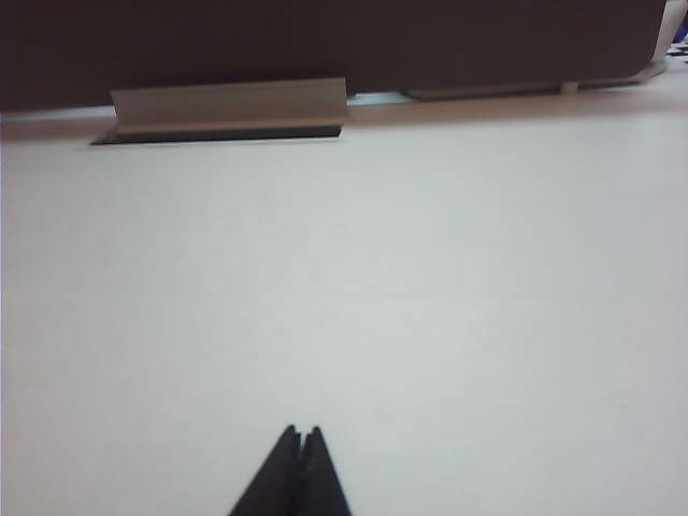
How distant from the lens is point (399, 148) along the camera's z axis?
1.943 feet

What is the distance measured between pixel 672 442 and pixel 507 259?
0.170 meters

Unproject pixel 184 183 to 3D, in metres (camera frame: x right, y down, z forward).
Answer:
(-0.191, -0.084, 0.564)

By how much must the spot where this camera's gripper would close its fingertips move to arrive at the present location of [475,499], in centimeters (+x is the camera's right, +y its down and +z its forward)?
(6.6, 7.4, 13.0)

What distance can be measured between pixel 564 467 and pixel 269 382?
166 mm

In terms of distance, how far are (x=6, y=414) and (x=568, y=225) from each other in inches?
16.80

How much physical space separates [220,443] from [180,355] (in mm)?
82

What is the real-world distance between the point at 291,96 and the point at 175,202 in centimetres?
27.9

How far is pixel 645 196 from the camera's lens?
44.4 centimetres

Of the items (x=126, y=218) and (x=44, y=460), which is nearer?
(x=44, y=460)

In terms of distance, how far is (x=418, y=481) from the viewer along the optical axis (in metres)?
0.236

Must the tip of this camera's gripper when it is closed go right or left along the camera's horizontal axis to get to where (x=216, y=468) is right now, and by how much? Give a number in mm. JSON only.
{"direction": "left", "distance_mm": 59}

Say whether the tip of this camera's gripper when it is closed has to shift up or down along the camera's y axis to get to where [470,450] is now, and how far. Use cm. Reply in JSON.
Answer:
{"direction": "down", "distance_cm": 6.0}

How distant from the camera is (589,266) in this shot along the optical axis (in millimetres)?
365

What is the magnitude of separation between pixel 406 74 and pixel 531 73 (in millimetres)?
173

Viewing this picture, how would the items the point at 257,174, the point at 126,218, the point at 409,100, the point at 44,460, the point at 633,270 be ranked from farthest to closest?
the point at 409,100 → the point at 257,174 → the point at 126,218 → the point at 633,270 → the point at 44,460

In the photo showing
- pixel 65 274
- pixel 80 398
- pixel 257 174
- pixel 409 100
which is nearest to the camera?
pixel 80 398

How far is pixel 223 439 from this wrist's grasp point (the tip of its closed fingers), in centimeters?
19.0

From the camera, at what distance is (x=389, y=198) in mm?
485

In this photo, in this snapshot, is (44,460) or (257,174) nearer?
(44,460)

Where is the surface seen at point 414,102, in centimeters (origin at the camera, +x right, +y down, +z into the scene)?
(9.7, -23.3, 74.2)

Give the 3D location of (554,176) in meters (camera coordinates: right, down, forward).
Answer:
(0.204, -0.080, 0.491)

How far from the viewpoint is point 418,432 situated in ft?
0.845

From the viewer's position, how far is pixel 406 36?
2.205 ft

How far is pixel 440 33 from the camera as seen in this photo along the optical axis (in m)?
0.666

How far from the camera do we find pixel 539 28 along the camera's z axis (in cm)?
64.7

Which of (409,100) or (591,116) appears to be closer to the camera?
(591,116)
